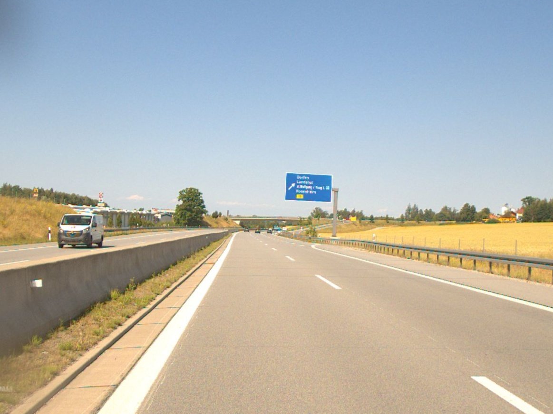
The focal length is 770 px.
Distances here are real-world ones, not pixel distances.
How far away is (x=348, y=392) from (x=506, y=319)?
279 inches

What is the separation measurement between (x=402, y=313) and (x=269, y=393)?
7.36 meters

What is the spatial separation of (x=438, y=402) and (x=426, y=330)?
500cm

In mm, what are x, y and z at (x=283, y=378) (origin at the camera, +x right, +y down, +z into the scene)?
(70, 1686, 7868)

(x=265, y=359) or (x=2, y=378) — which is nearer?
(x=2, y=378)

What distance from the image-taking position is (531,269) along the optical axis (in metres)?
25.4

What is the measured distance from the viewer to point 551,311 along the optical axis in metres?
14.8

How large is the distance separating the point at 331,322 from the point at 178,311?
316 centimetres

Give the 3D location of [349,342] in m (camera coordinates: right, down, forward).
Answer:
(0.99, 1.75, 10.34)

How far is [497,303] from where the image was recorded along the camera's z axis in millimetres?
16358

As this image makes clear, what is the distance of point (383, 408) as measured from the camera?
670 cm

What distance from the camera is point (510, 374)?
8274mm

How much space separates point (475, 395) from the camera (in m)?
7.12

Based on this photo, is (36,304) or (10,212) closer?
(36,304)

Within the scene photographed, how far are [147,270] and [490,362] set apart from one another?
13.7 metres

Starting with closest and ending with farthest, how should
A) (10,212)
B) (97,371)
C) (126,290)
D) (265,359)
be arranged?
1. (97,371)
2. (265,359)
3. (126,290)
4. (10,212)

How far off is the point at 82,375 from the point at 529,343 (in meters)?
6.01

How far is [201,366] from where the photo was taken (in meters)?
8.48

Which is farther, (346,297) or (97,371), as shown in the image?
(346,297)

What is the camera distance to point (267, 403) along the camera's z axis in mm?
6657

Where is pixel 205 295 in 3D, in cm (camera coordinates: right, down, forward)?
(-160, 191, 1724)

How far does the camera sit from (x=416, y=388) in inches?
295

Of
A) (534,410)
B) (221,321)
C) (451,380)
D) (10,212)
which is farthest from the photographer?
(10,212)
